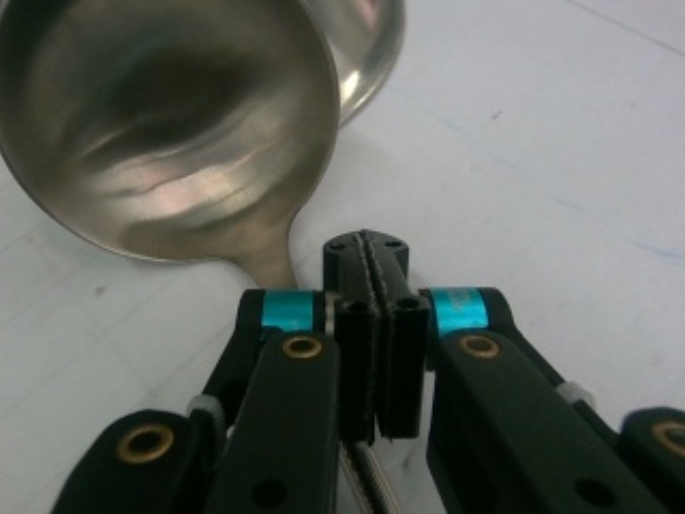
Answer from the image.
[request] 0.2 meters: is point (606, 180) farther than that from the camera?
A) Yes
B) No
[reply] B)
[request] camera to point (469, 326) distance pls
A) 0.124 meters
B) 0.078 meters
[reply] B)
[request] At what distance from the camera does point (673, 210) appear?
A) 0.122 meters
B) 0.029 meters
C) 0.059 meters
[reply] A)
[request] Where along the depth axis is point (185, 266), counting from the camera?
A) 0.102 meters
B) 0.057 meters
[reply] A)
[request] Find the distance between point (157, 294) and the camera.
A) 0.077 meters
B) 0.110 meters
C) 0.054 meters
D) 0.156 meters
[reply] B)
